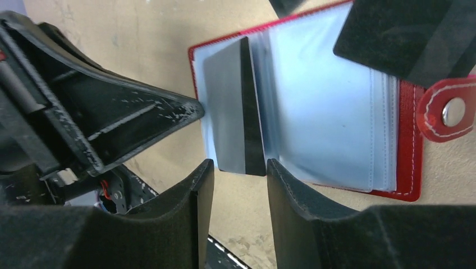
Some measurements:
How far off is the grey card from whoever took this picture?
About 0.169 m
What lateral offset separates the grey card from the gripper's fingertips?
Left: 0.005 m
